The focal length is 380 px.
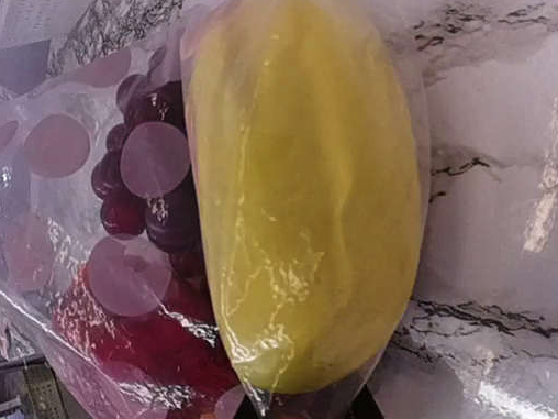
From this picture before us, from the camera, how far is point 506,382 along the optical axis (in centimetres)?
9.9

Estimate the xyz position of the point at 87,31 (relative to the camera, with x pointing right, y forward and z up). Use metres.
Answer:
(-0.223, 0.365, 0.202)

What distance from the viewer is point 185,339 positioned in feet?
0.38

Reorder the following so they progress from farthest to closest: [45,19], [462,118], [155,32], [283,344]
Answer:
1. [45,19]
2. [155,32]
3. [462,118]
4. [283,344]

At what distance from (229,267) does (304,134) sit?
1.22 inches

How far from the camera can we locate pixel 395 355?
0.13m

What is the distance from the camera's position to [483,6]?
0.09 metres

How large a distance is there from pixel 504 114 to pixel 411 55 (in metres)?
0.04

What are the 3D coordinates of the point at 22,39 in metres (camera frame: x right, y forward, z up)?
(-0.304, 0.343, 0.195)

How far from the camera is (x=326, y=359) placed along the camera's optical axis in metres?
0.07

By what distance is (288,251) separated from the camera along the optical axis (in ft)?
0.24

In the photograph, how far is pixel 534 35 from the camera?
8.4 cm

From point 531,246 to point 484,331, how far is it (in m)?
0.03

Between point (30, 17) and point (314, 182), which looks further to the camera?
point (30, 17)

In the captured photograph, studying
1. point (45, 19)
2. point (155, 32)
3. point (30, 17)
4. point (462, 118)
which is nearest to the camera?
point (462, 118)

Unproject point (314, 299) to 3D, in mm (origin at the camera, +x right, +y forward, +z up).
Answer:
(7, 72, -17)

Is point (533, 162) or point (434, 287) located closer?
point (533, 162)

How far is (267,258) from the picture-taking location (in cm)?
7.4

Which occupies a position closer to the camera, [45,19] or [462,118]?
[462,118]

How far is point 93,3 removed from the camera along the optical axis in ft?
1.16

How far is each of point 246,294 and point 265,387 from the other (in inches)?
0.79

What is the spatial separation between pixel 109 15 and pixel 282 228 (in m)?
0.35

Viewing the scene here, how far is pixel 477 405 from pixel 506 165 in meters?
0.08
